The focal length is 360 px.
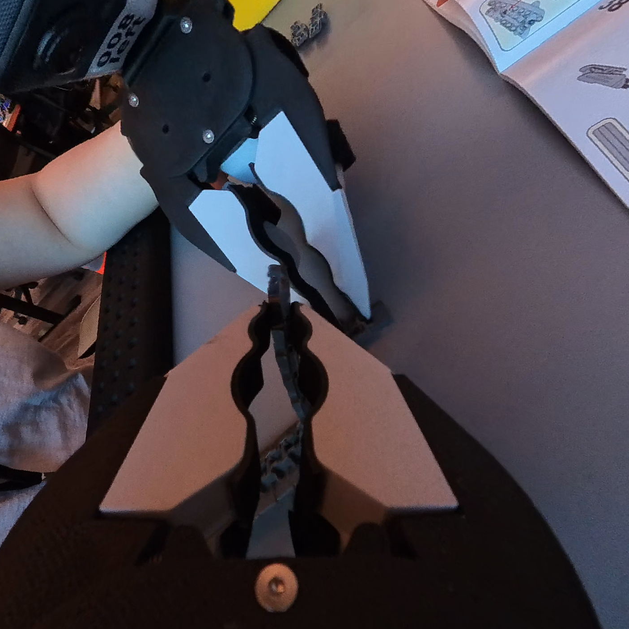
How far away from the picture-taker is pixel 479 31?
206 millimetres

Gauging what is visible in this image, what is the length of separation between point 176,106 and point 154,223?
0.21 meters

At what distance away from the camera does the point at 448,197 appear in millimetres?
196

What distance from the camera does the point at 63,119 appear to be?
8.370ft

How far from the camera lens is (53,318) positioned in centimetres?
223.8

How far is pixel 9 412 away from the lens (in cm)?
27.1

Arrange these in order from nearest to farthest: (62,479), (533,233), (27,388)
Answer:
1. (62,479)
2. (533,233)
3. (27,388)

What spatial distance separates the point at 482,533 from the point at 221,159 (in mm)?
184

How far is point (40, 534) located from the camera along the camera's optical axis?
0.177ft

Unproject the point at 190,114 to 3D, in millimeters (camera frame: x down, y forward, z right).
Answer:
(-91, 168, -58)

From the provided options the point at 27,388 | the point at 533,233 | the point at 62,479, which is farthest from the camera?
the point at 27,388

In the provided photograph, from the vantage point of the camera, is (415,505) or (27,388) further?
(27,388)

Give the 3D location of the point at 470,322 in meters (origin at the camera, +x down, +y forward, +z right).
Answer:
(0.004, 0.165, 0.067)

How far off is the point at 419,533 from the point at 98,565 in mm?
52

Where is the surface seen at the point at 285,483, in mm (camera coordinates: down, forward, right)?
(87, 178, -15)

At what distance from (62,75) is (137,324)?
19.9cm

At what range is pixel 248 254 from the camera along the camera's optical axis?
0.601 ft

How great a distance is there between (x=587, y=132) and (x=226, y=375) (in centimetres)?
17.8

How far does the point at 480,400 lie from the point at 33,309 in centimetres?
274.8

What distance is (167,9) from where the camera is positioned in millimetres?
157

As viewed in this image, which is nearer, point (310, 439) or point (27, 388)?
point (310, 439)

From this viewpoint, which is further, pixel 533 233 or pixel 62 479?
pixel 533 233

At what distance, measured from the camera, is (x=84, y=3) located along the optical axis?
0.355 feet
